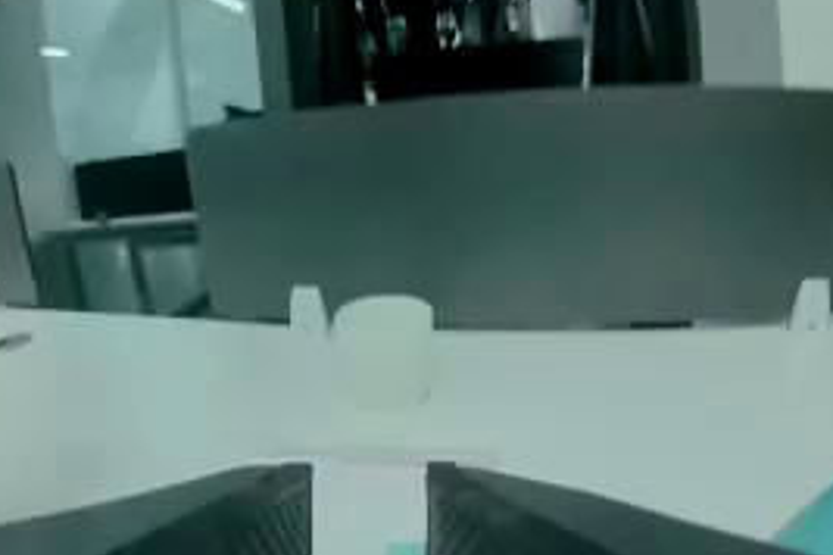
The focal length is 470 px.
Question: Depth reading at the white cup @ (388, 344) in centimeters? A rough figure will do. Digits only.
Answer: 35

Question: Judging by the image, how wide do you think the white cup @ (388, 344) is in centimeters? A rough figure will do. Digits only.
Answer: 8

